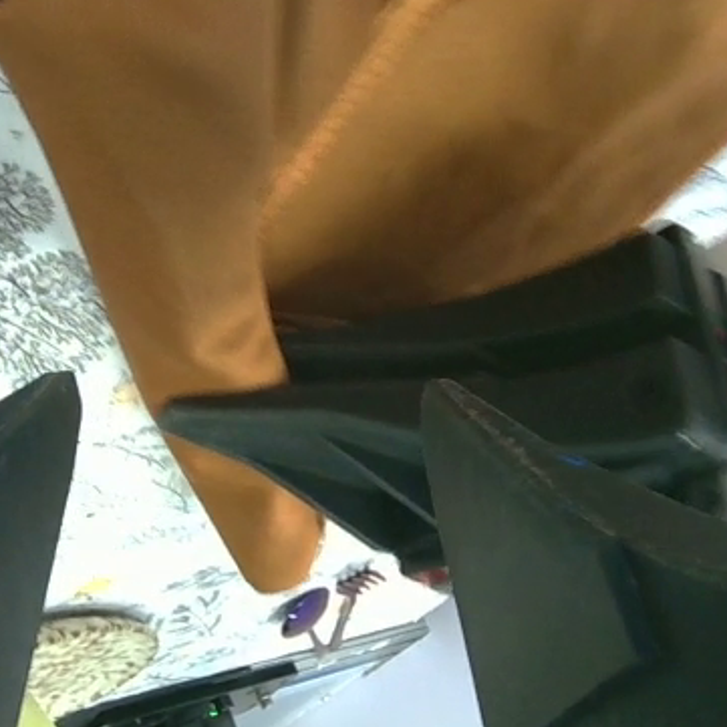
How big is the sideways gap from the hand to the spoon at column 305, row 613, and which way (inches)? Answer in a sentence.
The side offset from the fingertips to the spoon at column 305, row 613 works out to 1.3 inches right.
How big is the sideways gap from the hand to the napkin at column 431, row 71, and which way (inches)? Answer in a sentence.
The side offset from the fingertips to the napkin at column 431, row 71 works out to 1.6 inches right.
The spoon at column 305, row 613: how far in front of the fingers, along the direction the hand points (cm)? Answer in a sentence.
The approach-axis offset between the TCP and the spoon at column 305, row 613 is 8.3 centimeters.
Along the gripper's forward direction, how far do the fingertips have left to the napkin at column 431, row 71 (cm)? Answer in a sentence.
The forward offset of the napkin at column 431, row 71 from the gripper's fingertips along the gripper's axis is 7.0 centimeters.
